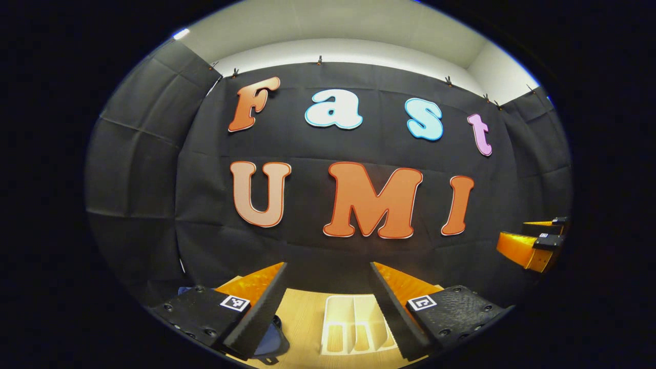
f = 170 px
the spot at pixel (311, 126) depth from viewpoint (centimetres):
64.4
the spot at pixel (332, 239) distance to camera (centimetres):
64.6
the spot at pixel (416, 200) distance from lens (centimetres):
62.2
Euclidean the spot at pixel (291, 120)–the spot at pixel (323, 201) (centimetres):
42.3
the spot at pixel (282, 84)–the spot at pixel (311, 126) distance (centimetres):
34.0
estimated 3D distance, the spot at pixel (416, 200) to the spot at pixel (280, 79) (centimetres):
94.9
